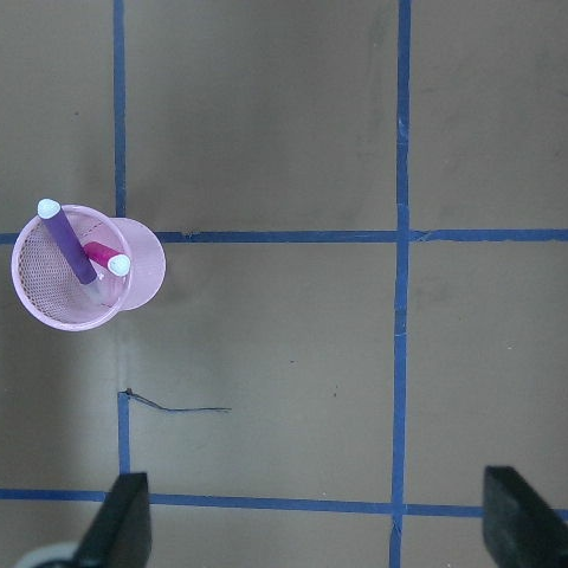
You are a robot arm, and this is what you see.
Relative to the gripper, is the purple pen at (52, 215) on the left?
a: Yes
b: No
a
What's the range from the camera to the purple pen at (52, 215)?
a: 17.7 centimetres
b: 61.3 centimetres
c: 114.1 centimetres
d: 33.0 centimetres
d
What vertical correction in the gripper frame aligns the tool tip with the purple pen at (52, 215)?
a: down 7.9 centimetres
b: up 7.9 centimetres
b
